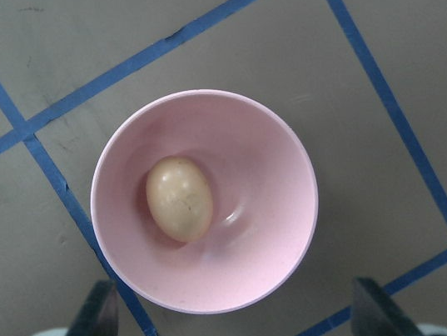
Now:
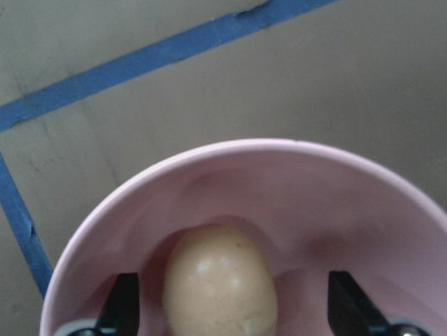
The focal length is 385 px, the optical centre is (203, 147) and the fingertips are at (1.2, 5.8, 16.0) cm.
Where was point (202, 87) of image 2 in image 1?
[153, 82]
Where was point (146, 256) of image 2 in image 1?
[135, 186]
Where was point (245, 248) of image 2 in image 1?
[184, 164]
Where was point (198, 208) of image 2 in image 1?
[158, 152]
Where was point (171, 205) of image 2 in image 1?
[143, 148]
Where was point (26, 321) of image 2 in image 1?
[70, 246]
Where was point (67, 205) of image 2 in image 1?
[85, 166]
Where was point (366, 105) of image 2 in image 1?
[246, 76]
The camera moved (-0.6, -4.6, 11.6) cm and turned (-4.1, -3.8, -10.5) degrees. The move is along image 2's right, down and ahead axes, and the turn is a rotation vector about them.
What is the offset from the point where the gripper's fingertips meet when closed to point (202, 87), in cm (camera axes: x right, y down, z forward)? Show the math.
In image 1: (153, 82)
Lens distortion: small
With the camera's turn undone = (153, 82) rotated by (4.1, 3.8, 10.5) degrees = (193, 48)
Shift in y = 48 - 87 = -39 px
Pixels from centre = 48 - 147 = -99 px
Depth = (focal length * move down - pixels from centre * move ahead) / shift = (385 * (-4.6) - (-99) * 11.6) / (-39) = (-1771 - (-1148.4)) / (-39) = -622.6 / (-39) = 16.0 cm
Right of the camera = (x - centre x) * depth / focal length = (202 - 203) * 16.0 / 385 = 0.0 cm
Down from the camera = (y - centre y) * depth / focal length = (87 - 147) * 16.0 / 385 = -2.5 cm
Offset = (right, down, depth) - fingertips = (0.0, -2.5, 16.0) - (1.2, 5.8, 16.0) = (-1.2, -8.3, 0.0) cm
Would closing now pinch that exact spot? no
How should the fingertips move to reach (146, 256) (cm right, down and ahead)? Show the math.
In image 1: (135, 186)
Lens distortion: small
With the camera's turn undone = (135, 186) rotated by (4.1, 3.8, 10.5) degrees = (158, 148)
Shift in y = 148 - 256 = -108 px
Pixels from centre = 148 - 147 = 1 px
Depth = (focal length * move down - pixels from centre * move ahead) / shift = (385 * (-4.6) - 1 * 11.6) / (-108) = (-1771 - 11.6) / (-108) = -1782.6 / (-108) = 16.5 cm
Right of the camera = (x - centre x) * depth / focal length = (146 - 203) * 16.5 / 385 = -2.4 cm
Down from the camera = (y - centre y) * depth / focal length = (256 - 147) * 16.5 / 385 = 4.7 cm
Offset = (right, down, depth) - fingertips = (-2.4, 4.7, 16.5) - (1.2, 5.8, 16.0) = (-3.6, -1.1, 0.5) cm
Would closing now pinch that exact spot? maybe
